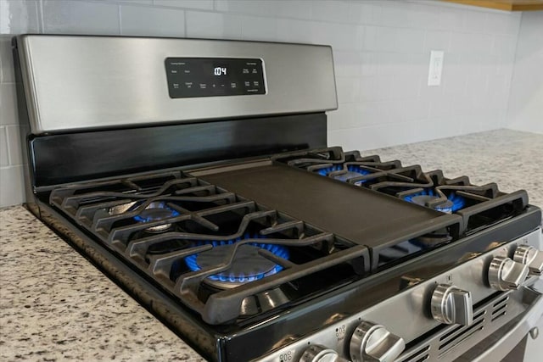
Length of the rectangular griddle plate near (x=329, y=203)?
Options: 0.33 m | 0.47 m | 0.66 m | 0.92 m
0.47 m

From the camera, how far is the black control panel near (x=214, y=77)?
Options: 0.52 m | 0.90 m | 1.57 m
1.57 m

Bigger in real life: the blue burner flame near (x=242, y=275) or the cast iron burner grate near (x=212, y=245)?
Options: the blue burner flame | the cast iron burner grate
the cast iron burner grate

